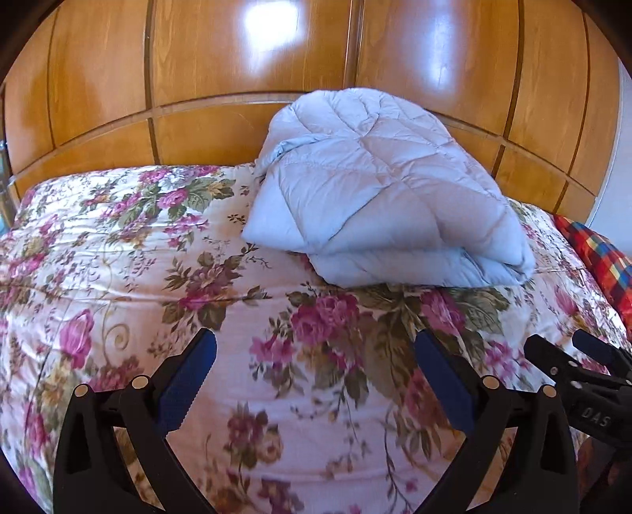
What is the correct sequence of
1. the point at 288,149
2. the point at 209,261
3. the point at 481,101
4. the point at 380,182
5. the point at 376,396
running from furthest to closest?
the point at 481,101 > the point at 209,261 > the point at 288,149 > the point at 380,182 > the point at 376,396

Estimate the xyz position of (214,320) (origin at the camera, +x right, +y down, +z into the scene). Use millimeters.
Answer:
(-81, 46, 185)

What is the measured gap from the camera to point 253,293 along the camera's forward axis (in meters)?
0.21

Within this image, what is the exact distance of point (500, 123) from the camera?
0.38m

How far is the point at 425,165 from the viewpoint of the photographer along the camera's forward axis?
0.19 metres

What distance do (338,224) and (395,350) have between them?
10.3cm

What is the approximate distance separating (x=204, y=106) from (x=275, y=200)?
0.37 metres

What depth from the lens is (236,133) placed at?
1.365 feet

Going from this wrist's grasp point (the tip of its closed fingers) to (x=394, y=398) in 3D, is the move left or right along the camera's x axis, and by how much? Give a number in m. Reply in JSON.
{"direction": "right", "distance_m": 0.054}

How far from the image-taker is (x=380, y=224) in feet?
0.54

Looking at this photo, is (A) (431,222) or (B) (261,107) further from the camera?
(B) (261,107)

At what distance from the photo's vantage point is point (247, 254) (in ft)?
0.80

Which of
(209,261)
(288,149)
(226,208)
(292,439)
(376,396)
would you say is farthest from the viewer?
(226,208)

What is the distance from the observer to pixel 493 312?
0.20 metres

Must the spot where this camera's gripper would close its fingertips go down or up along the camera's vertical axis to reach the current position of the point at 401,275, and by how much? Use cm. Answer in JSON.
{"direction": "up", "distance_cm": 2.5}

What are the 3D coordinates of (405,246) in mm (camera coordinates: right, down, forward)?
(68, -14, 174)

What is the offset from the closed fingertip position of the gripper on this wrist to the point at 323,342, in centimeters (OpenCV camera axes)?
(0.7, 2.3, 4.4)

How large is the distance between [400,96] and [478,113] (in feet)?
0.65

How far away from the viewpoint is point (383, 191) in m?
0.17

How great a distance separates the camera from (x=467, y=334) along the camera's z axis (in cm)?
18.1

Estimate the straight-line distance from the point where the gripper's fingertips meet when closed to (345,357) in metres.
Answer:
0.05

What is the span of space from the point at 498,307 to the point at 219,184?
415 millimetres

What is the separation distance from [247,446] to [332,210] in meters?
0.17

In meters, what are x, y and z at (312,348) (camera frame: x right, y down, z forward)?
(-0.002, 0.061, 0.171)

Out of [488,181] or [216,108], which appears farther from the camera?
[216,108]

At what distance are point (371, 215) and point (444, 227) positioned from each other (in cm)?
5.5

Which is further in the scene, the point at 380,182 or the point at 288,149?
the point at 288,149
